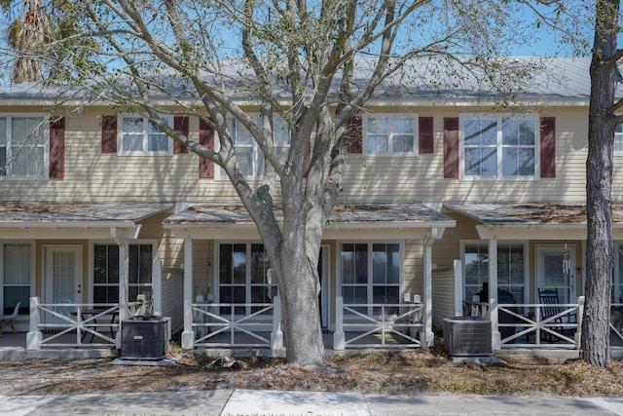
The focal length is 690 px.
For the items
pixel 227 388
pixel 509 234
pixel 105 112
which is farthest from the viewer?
pixel 105 112

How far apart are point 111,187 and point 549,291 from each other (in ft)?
33.3

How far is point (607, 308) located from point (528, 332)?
2.81m

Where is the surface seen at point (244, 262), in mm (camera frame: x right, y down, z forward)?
(-1537, 1256, 15852)

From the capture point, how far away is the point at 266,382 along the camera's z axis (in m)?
9.88

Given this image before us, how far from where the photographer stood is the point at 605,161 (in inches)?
425

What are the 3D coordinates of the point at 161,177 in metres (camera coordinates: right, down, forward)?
(-3.42, -0.69, 15.62)

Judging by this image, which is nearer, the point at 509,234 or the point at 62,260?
the point at 509,234

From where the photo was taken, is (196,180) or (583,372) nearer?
(583,372)

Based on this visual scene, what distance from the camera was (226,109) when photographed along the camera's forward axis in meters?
11.3

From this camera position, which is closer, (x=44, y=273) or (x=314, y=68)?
(x=314, y=68)

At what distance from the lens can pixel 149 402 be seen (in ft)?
29.3

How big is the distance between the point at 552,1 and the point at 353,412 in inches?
264

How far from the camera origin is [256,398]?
358 inches

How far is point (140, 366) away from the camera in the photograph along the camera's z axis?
11.9 metres

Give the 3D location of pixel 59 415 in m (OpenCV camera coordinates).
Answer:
(-3.04, 2.51, 8.32)

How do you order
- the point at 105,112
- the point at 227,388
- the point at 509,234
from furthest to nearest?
1. the point at 105,112
2. the point at 509,234
3. the point at 227,388

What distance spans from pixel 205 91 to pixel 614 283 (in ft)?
35.8

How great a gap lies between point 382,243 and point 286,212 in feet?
18.2

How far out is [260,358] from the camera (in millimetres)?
12805

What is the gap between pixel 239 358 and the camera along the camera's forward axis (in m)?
12.8

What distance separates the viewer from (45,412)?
850 cm

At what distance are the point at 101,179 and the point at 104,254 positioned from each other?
1.77m
